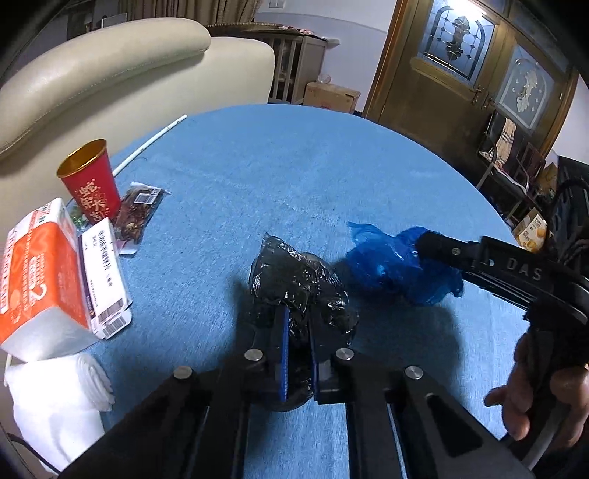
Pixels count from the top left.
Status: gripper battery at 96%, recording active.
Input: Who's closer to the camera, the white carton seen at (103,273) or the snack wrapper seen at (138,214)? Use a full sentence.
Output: Comparing how far the white carton seen at (103,273) and the snack wrapper seen at (138,214) are from the camera, the nearer is the white carton.
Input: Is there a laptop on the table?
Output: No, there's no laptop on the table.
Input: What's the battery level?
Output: 96%.
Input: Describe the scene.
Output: A table with a blue covering holds crumpled black and blue plastic bags, with a red cup, an orange and white carton and some small packages along the left side. Dark gripper parts reach in from the bottom, and a hand holds a black device on the right. A cream padded seat back and wooden doors with patterned glass are in the background.
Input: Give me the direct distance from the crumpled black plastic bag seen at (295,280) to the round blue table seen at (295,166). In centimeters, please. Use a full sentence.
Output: The direct distance between the crumpled black plastic bag seen at (295,280) and the round blue table seen at (295,166) works out to 21.2 cm.
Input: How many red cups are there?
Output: Just one.
